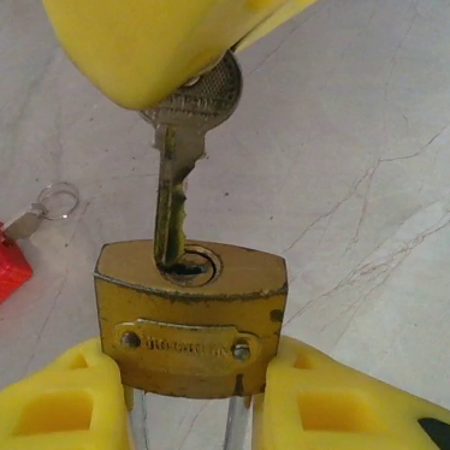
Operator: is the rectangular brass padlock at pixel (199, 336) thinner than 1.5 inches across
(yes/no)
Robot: yes
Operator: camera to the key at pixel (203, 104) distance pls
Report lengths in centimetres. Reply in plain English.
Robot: The range from the camera to the key at pixel (203, 104) is 6.4 centimetres.
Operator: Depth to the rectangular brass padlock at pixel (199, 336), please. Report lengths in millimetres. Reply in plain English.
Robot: The rectangular brass padlock at pixel (199, 336) has a depth from the camera of 71 millimetres.
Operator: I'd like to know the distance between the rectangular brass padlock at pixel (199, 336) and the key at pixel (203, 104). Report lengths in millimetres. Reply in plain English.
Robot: The real-world distance between the rectangular brass padlock at pixel (199, 336) and the key at pixel (203, 104) is approximately 34 millimetres.
